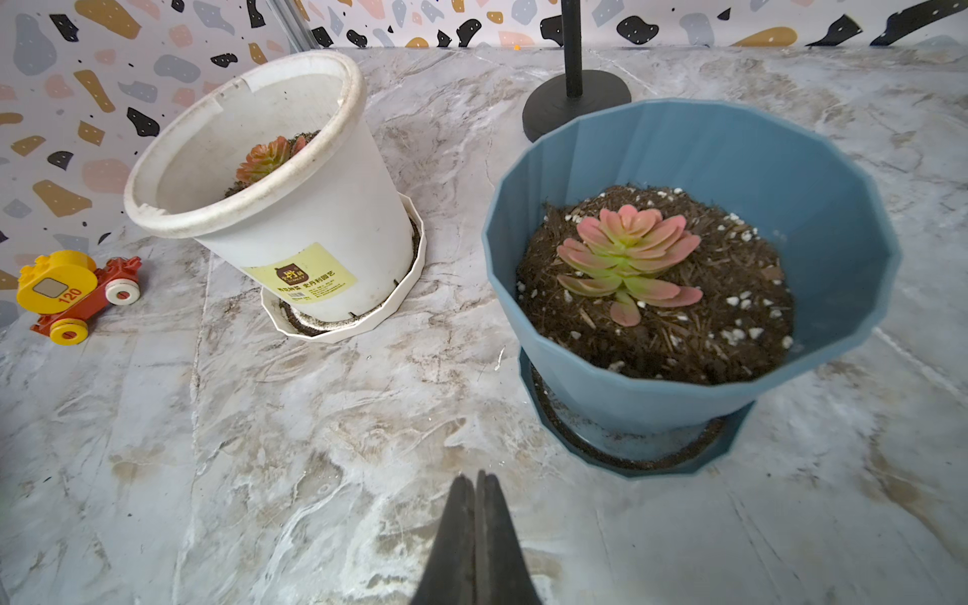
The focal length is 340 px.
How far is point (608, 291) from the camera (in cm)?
15.4
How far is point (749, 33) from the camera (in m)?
0.378
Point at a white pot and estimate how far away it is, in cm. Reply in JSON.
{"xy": [314, 230], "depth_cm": 20.5}
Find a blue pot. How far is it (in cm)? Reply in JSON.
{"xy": [747, 162], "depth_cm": 15.5}
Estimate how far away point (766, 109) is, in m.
0.309
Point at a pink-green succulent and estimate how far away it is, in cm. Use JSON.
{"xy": [267, 156], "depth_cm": 24.0}
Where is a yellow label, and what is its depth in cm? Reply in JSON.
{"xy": [307, 278], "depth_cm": 22.6}
